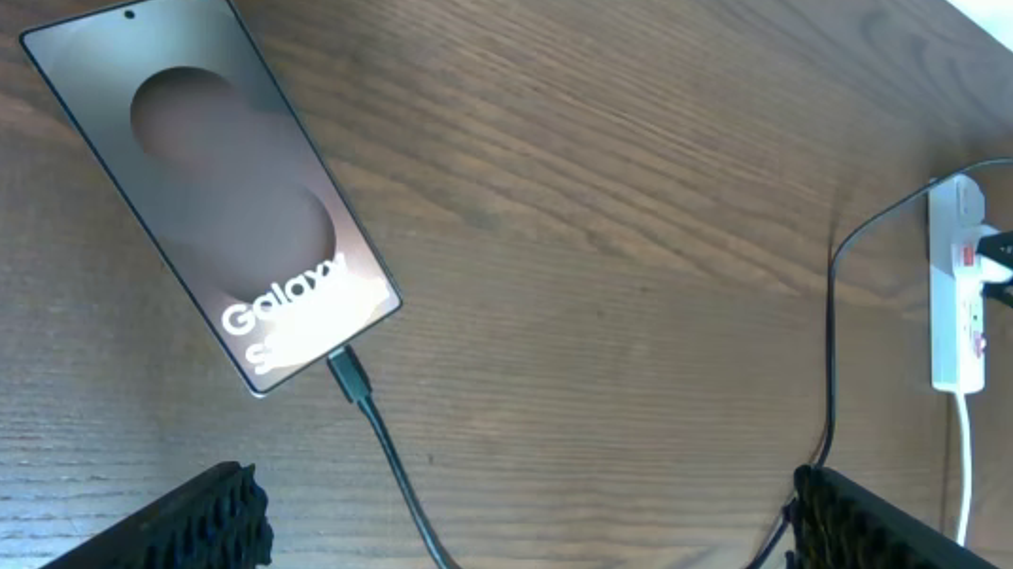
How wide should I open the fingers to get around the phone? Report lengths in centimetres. ~8 cm
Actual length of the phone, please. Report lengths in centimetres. ~16 cm
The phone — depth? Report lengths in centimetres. ~24 cm
